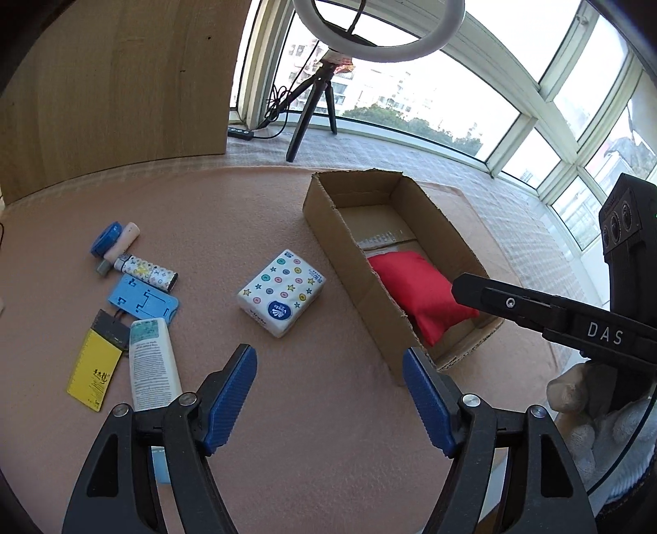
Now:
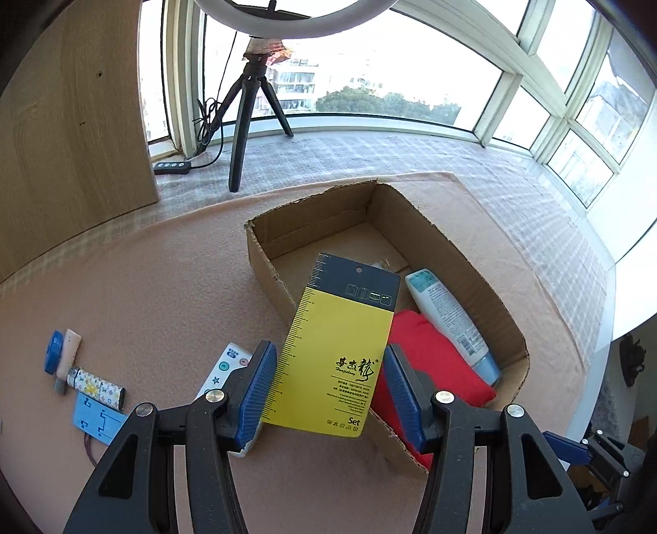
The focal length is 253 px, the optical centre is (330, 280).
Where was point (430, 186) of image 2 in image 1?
[440, 195]
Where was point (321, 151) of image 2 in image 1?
[357, 150]
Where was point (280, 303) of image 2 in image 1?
[327, 232]
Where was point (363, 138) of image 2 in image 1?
[391, 148]
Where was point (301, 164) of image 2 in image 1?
[342, 156]
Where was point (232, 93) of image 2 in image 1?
[303, 87]
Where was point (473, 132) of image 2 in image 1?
[485, 162]
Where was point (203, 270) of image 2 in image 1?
[263, 206]
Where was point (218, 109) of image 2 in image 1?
[288, 96]
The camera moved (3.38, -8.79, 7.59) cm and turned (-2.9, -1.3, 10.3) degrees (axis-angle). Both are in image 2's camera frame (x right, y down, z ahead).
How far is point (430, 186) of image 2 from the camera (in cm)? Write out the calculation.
Same point in image 1: (440, 195)
Lens distortion: too large to triangulate
Depth ≈ 41.5 cm
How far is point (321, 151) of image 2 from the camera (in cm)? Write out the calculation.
Same point in image 1: (357, 150)
Lens distortion: too large to triangulate
Depth ≈ 41.5 cm
